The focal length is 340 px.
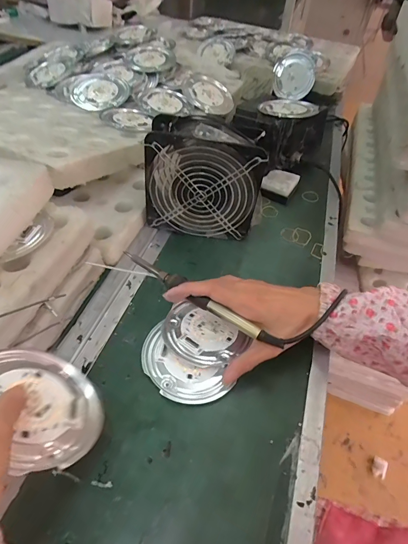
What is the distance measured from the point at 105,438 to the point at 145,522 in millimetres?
76

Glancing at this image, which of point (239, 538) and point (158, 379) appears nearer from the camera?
point (239, 538)

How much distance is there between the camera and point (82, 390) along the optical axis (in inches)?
11.51

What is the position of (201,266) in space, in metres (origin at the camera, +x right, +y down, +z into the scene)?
(-0.004, -0.008, 0.467)

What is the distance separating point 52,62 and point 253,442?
2.635ft

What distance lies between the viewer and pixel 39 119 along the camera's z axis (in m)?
0.54

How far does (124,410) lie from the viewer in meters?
0.33

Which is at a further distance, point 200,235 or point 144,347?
point 200,235

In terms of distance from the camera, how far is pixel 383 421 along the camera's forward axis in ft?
3.92

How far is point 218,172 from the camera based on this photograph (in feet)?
1.38

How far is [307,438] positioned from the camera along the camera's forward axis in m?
0.32

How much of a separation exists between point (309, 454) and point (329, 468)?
84.4 cm

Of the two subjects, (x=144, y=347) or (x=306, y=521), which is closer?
(x=306, y=521)

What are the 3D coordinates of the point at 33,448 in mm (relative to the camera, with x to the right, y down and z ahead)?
(-115, 119, 228)

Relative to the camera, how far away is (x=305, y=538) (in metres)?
0.27

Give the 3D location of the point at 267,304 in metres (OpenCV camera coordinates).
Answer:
(0.066, 0.034, 0.350)

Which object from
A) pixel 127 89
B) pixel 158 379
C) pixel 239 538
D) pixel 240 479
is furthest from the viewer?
pixel 127 89

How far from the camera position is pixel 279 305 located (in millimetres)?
350

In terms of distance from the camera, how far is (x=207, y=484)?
0.29 meters

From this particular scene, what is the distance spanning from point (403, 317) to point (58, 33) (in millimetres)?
1426

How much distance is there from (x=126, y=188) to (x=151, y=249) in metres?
0.12

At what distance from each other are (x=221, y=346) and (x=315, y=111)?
18.90 inches

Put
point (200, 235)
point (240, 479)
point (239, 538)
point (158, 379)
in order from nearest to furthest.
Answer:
point (239, 538) < point (240, 479) < point (158, 379) < point (200, 235)
